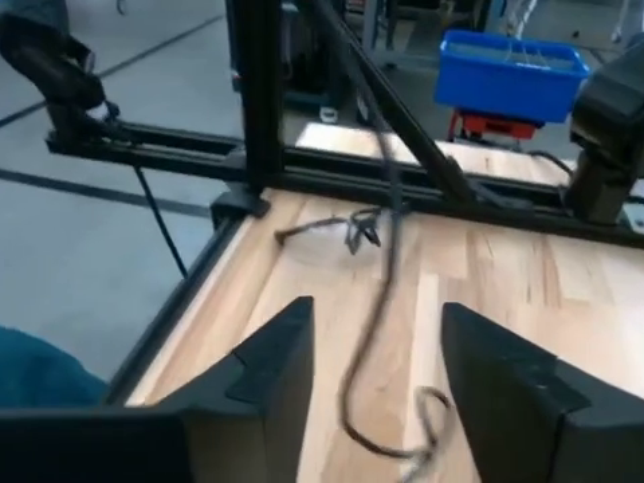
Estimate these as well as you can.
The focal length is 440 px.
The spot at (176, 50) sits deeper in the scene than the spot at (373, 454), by 293.0 centimetres.
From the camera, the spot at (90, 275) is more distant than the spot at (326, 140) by 83.3 centimetres.
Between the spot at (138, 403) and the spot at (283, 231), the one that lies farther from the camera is the spot at (283, 231).
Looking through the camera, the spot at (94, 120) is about 52.8 centimetres away.
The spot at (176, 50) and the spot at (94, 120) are 305.1 centimetres apart.
